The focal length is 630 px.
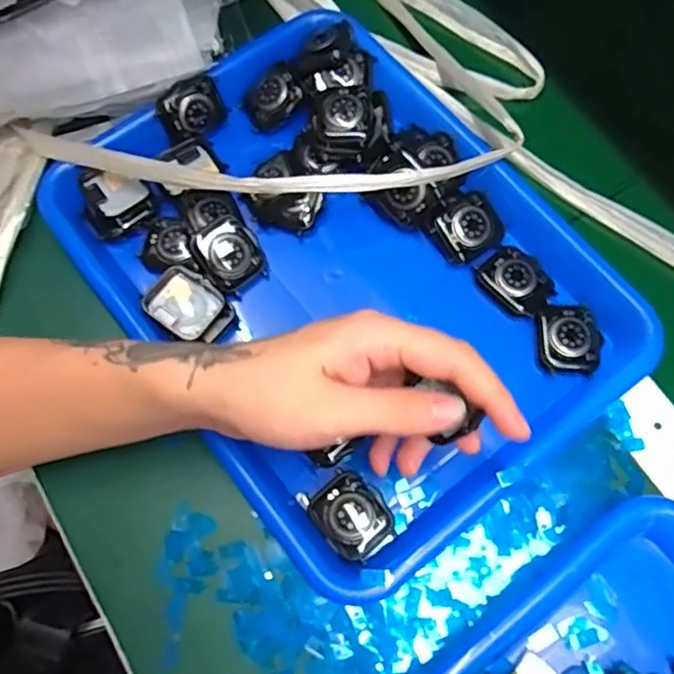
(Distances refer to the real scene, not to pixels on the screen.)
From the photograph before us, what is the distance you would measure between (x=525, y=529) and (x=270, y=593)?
14.7 centimetres

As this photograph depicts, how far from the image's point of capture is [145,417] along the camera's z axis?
0.302 meters

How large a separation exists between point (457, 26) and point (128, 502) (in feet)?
1.342

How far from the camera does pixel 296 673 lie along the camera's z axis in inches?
12.96

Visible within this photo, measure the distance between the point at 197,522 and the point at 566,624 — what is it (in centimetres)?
21.0

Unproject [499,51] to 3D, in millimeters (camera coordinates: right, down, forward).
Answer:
(120, -210, 471)

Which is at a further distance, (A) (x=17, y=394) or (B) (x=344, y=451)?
(B) (x=344, y=451)

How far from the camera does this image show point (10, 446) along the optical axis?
1.095 ft

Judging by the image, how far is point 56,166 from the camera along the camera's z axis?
1.332ft

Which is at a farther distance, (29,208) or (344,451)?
(29,208)

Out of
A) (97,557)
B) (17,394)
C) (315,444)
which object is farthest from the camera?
(97,557)

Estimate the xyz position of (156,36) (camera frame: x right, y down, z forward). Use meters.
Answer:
(-0.110, -0.183, 0.390)

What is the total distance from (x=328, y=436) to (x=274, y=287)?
0.531 ft

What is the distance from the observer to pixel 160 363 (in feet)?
0.942

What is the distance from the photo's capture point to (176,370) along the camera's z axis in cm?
28.4

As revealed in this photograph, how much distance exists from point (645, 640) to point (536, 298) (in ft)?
0.652

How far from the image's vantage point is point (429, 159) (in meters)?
0.398

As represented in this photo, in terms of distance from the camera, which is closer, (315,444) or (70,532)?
(315,444)

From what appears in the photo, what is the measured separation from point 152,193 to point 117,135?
44 mm

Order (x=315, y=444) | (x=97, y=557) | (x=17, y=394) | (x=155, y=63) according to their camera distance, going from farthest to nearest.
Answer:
(x=155, y=63), (x=97, y=557), (x=17, y=394), (x=315, y=444)

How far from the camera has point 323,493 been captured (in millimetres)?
350

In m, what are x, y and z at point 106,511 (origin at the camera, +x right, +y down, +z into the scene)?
(-0.134, 0.102, 0.362)

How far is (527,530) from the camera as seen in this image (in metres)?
0.348
